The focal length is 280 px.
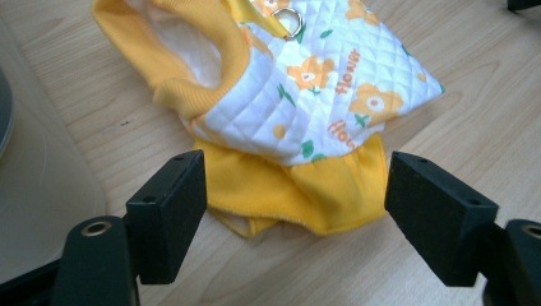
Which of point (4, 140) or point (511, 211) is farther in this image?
point (511, 211)

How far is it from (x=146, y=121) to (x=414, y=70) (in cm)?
16.0

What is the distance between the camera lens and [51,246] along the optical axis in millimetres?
101

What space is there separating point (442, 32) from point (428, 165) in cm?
18.6

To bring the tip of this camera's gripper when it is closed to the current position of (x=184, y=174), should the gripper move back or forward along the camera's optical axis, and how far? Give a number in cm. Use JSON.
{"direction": "back", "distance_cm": 3.2}

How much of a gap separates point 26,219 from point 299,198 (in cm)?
10.1

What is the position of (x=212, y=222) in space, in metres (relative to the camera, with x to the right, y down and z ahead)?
(-0.029, 0.034, 0.138)

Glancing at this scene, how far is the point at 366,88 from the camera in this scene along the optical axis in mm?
150

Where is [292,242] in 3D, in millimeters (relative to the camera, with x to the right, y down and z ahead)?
(11, 44, 135)

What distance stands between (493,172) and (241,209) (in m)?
0.147

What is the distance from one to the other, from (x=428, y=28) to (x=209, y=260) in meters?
0.231

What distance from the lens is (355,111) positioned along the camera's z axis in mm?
143

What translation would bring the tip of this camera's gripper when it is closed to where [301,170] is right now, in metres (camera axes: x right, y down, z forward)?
(0.005, 0.000, 0.013)

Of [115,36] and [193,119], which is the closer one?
[193,119]

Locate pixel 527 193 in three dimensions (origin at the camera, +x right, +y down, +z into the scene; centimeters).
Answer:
(14.4, 2.2, 15.4)

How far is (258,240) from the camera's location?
0.135 m

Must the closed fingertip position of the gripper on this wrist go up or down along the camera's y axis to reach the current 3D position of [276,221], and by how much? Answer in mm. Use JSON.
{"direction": "down", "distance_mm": 25}

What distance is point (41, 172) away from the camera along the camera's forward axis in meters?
0.088

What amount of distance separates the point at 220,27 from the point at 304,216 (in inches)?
4.12

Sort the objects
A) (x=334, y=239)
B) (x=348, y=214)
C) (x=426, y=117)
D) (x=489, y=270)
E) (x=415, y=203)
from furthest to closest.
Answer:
(x=426, y=117) → (x=334, y=239) → (x=348, y=214) → (x=415, y=203) → (x=489, y=270)

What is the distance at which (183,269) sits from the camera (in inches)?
5.00

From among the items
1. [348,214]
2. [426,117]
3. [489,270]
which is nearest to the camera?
[489,270]

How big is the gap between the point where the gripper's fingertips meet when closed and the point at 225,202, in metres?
0.036

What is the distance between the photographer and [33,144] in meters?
0.085

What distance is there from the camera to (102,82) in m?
0.177

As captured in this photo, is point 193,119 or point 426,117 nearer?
point 193,119

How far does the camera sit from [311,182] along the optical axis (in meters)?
0.121
